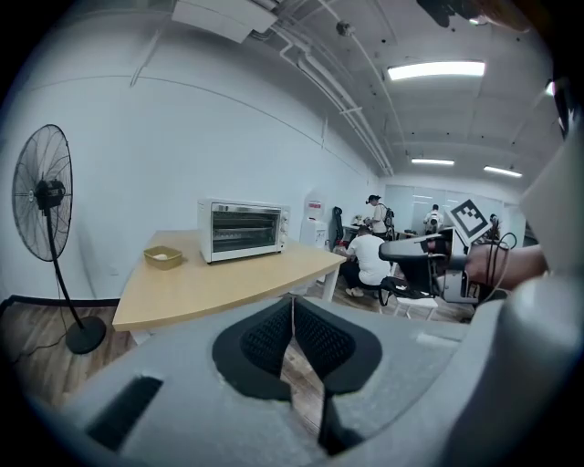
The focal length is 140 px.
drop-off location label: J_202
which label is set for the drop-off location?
The drop-off location label is J_202.
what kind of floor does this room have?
It has a wood-look plank floor.
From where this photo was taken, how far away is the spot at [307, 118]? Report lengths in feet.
5.8 ft
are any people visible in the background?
Yes, there are several people in the background.
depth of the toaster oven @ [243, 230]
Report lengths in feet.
2.0 ft
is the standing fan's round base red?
No, it's black.
